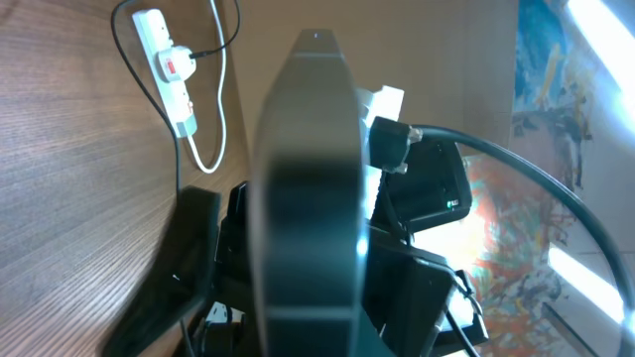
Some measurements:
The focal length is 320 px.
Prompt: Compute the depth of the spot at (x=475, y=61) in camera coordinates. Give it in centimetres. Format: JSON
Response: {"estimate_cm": 89.4}

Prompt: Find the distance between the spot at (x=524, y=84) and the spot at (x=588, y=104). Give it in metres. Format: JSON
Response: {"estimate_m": 0.527}

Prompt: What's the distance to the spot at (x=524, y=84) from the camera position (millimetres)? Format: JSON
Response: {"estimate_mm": 2376}

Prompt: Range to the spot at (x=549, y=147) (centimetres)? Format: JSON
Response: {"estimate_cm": 250.7}

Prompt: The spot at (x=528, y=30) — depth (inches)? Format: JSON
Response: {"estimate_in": 89.1}

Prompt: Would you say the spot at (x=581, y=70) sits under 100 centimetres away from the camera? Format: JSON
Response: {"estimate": false}

